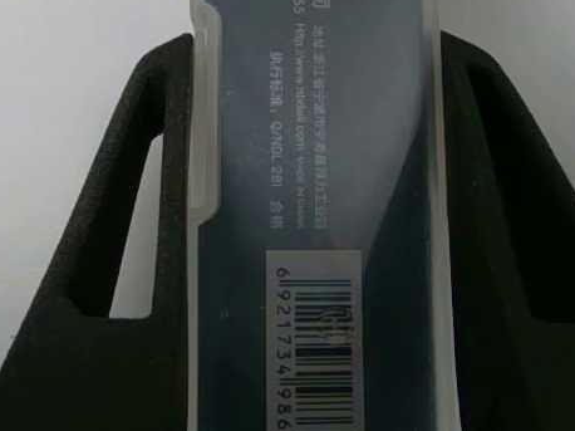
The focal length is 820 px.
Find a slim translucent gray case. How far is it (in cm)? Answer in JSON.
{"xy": [322, 319], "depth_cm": 11.6}
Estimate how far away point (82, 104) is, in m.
0.187
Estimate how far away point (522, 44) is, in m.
0.201
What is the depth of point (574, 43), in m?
0.203
